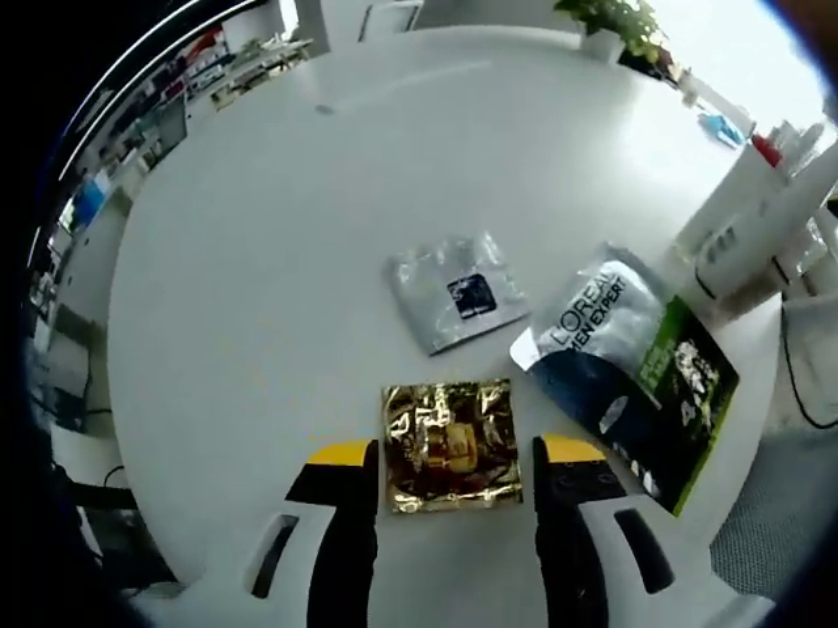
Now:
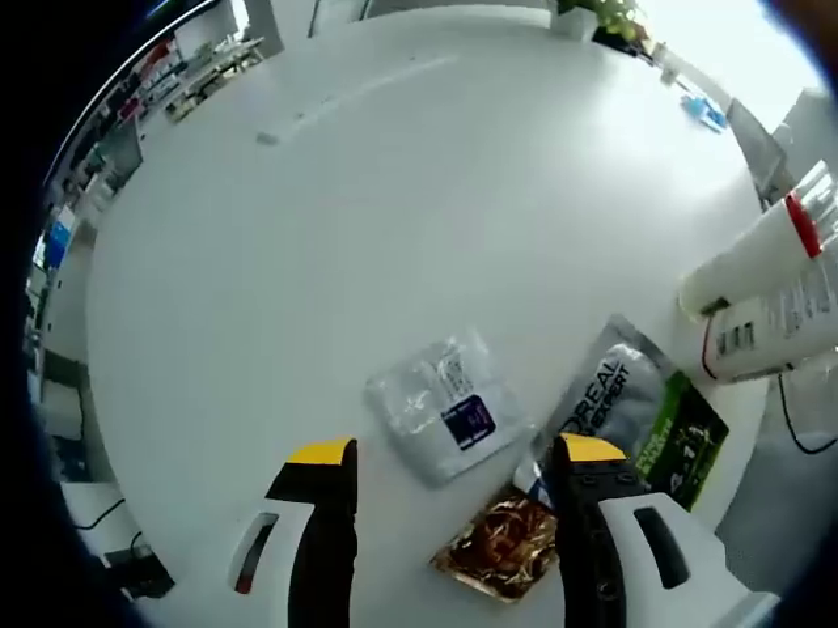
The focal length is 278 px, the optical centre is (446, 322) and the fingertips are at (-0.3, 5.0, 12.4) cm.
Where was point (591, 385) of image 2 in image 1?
[588, 287]
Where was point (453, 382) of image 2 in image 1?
[461, 263]
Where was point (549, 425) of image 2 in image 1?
[547, 312]
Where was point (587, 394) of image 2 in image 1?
[585, 294]
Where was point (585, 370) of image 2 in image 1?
[583, 276]
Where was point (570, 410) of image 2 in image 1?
[568, 304]
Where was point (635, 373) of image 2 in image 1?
[632, 288]
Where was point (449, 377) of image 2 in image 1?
[458, 258]
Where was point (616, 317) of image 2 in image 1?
[611, 242]
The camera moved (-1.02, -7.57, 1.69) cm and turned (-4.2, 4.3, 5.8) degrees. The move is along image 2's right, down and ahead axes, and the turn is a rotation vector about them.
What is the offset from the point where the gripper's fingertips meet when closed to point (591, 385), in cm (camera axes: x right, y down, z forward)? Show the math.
Same point in image 1: (588, 287)
Lens distortion: too large to triangulate
Depth by eye ≈ 13.7 cm
Right of the camera ≈ 8.0 cm
Down from the camera ≈ 3.5 cm
Offset = (right, down, depth) − fingertips = (8.0, 3.5, 13.7) − (-0.3, 5.0, 12.4) = (8.3, -1.5, 1.3) cm
Between the fingers? no
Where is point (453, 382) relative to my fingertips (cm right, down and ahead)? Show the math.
Same point in image 1: (461, 263)
Lens distortion: small
Without the rotation = (461, 263) rotated by (4.2, -4.3, -5.8) degrees = (433, 241)
Disparity in y = 241 − 382 = -141 px
Pixels from centre = 241 − 322 = -81 px
Depth = (focal length × move down − pixels from centre × move ahead) ÷ disparity = (278 × (-7.57) − (-81) × 1.69) ÷ (-141) = (-2104.46 − (-136.89)) ÷ (-141) = -1967.57 ÷ (-141) = 14.0 cm
Right of the camera = (x − centre x) × depth ÷ focal length = (453 − 446) × 14.0 ÷ 278 = 0.4 cm
Down from the camera = (y − centre y) × depth ÷ focal length = (382 − 322) × 14.0 ÷ 278 = 3.0 cm
Offset = (right, down, depth) − fingertips = (0.4, 3.0, 14.0) − (-0.3, 5.0, 12.4) = (0.7, -2.0, 1.6) cm
Between the fingers? no
